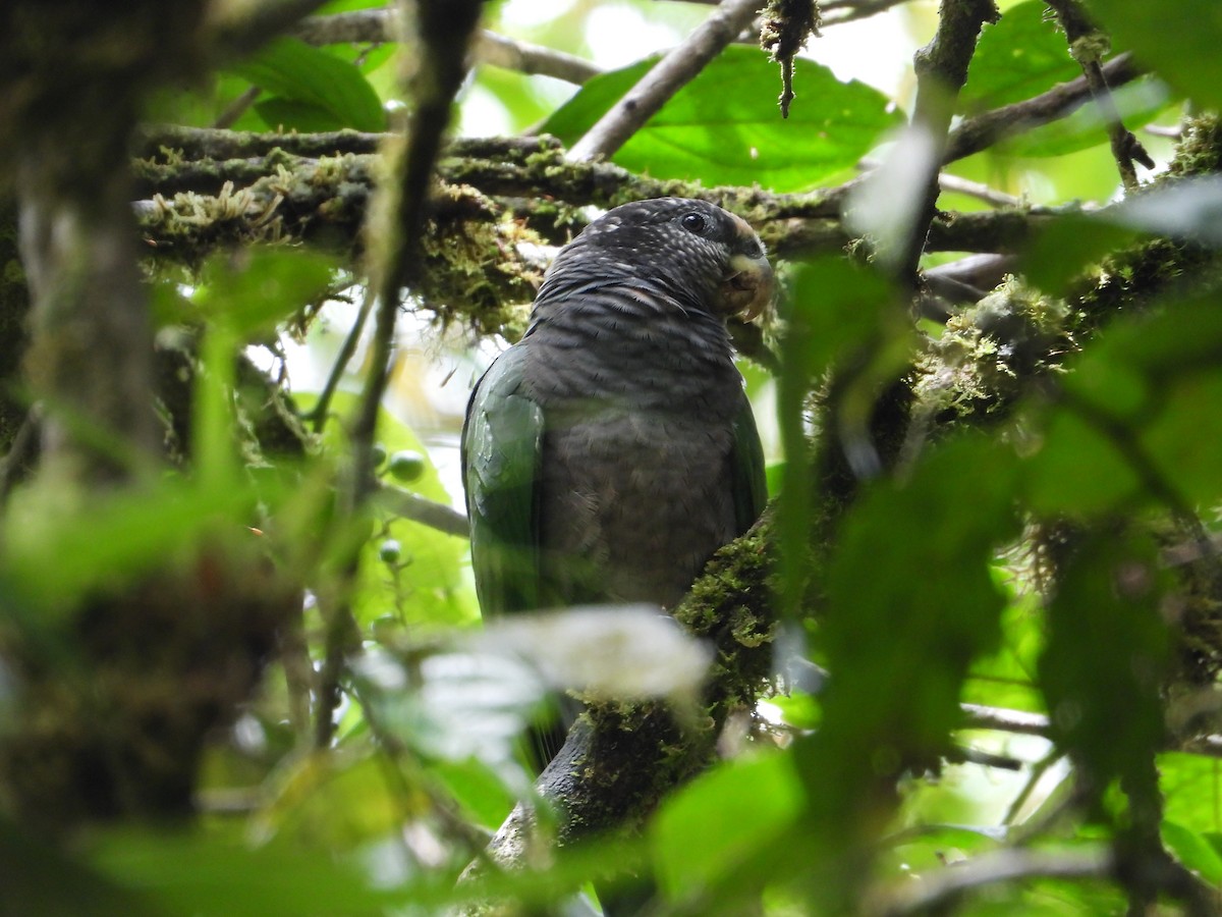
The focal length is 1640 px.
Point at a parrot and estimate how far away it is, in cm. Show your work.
Location: (617, 417)
Opposite edges: (539, 764), (701, 202)
Span in the image = √((701 - 539)² + (764 - 202)²) = 585 px
Actual span ≈ 22.7 cm
Distance from the camera = focal length × actual span / span in the image = 1640 × 22.7 / 585 = 63.6 cm
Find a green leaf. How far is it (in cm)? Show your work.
Location: (740, 123)
Opposite edges: (548, 121), (894, 126)
Span in the image = √((894 - 548)² + (126 - 121)²) = 346 px
Actual span ≈ 15.3 cm
Distance from the camera = focal length × actual span / span in the image = 1640 × 15.3 / 346 = 72.5 cm
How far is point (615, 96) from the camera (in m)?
0.721
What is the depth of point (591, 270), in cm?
66.9
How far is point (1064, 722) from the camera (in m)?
0.354
